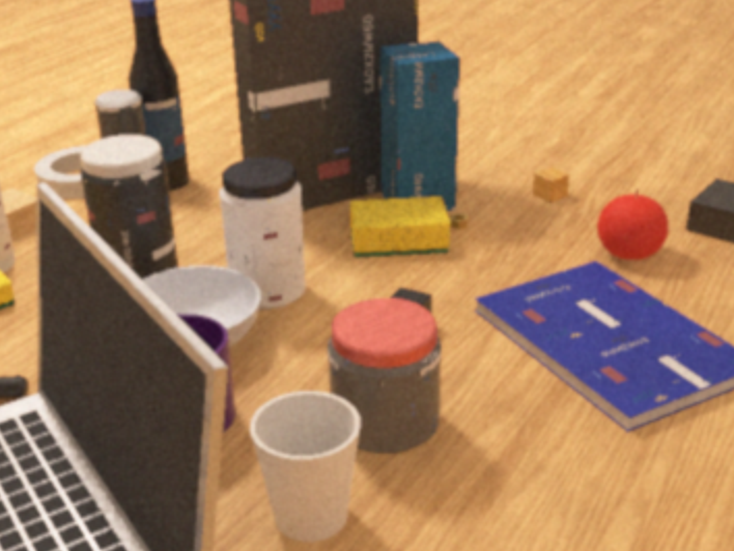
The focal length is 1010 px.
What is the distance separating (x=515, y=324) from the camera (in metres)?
0.938

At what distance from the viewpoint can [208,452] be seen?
0.581 m

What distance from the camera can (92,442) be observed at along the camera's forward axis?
29.68 inches

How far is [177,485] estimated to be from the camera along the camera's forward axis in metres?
0.626

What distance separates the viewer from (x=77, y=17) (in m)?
1.982

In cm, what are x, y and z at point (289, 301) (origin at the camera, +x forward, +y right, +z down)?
(99.5, -7.7, 2.5)

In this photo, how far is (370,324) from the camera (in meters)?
0.787

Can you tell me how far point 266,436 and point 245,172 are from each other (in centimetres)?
31.9

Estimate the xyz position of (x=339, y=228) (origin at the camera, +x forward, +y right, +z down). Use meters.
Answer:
(1.149, -0.032, -0.053)

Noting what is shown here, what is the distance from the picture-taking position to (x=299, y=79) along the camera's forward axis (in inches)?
43.84

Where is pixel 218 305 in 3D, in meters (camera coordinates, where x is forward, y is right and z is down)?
(0.981, -0.144, 0.029)

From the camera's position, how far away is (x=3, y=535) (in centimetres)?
70.8

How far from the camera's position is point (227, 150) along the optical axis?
136.2cm

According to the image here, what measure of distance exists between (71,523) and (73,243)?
0.202m

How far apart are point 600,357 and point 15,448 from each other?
49.5 cm
